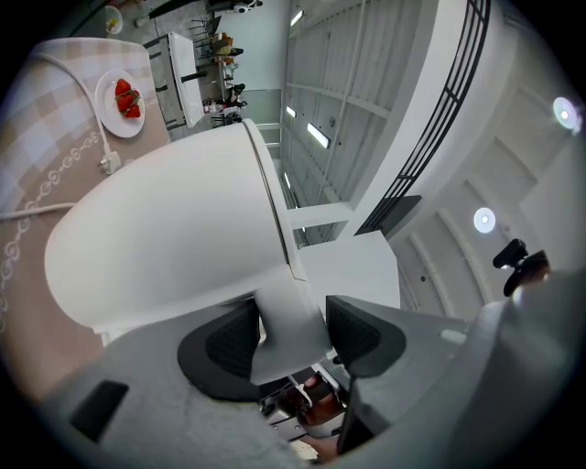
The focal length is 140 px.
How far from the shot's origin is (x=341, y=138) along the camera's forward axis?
2389 mm

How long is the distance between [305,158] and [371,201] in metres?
2.883

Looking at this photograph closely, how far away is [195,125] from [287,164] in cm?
427.2

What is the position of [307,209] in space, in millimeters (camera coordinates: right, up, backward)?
(208, 361, -2108)

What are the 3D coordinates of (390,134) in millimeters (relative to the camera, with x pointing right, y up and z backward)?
(1101, 1123, -1185)

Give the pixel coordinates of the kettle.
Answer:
(175,239)

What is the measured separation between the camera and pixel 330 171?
124.68 inches

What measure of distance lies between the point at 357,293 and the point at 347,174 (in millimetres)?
2411

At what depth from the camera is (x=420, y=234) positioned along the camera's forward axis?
4.176m

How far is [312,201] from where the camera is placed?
4.600 m

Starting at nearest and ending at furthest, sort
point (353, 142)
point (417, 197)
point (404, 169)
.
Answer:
point (404, 169), point (353, 142), point (417, 197)

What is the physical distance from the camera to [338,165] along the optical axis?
2.777 meters

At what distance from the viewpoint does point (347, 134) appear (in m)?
2.202

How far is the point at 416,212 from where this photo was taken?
10.810 ft

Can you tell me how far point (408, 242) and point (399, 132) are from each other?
529.0 centimetres

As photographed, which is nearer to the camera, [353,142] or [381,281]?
[353,142]

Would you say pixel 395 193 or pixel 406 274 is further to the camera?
pixel 406 274

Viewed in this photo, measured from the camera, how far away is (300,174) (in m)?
5.111
